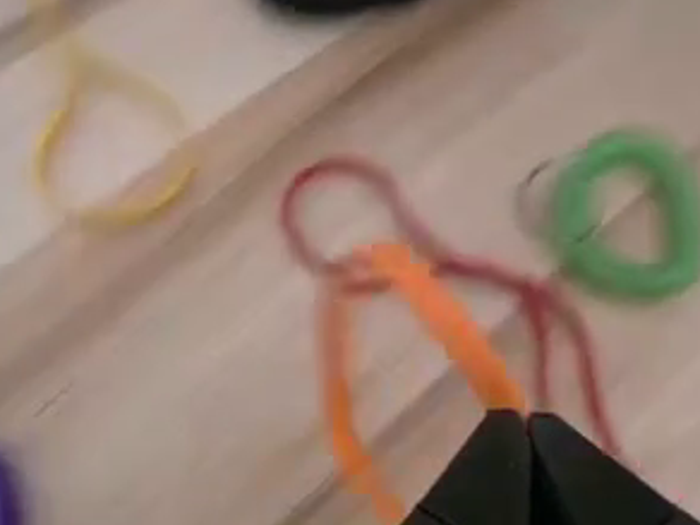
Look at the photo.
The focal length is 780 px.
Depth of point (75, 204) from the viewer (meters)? 0.209 m
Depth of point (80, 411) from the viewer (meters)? 0.193 m
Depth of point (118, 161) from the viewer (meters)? 0.213 m
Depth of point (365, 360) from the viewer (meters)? 0.204 m
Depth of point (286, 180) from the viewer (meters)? 0.216 m
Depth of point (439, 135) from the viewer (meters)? 0.226 m
